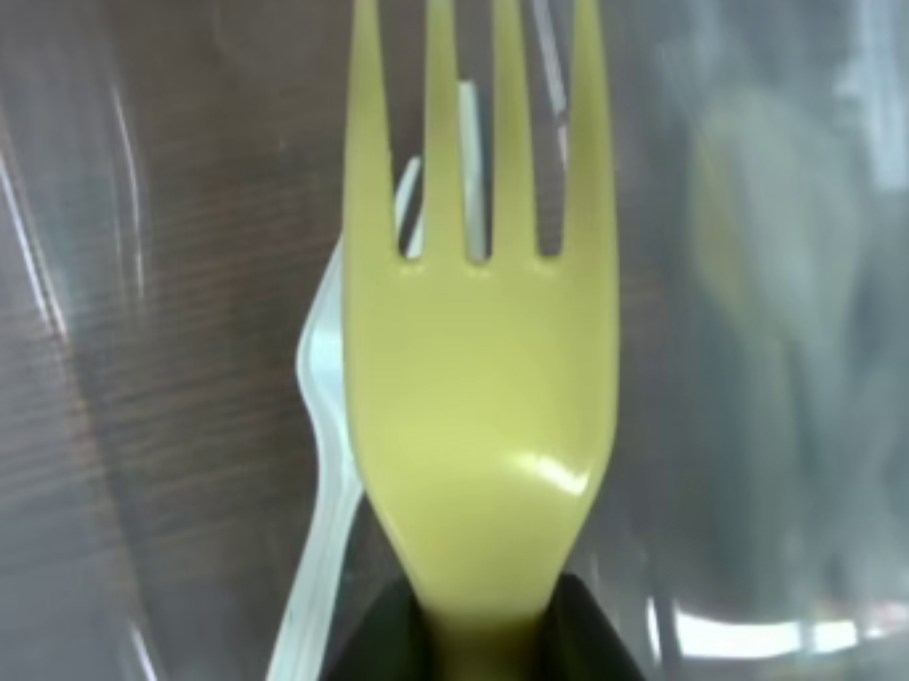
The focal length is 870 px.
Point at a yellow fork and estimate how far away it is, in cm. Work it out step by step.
Pixel: (482, 339)
Opposite edges: (346, 381), (615, 381)
Apparent size = 615 - 346 = 269 px
True size ≈ 2.7 cm
Depth = focal length × true size / apparent size = 870 × 2.7 / 269 = 8.7 cm
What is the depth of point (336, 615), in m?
0.194
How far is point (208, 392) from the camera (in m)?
0.184
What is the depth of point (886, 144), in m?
0.205
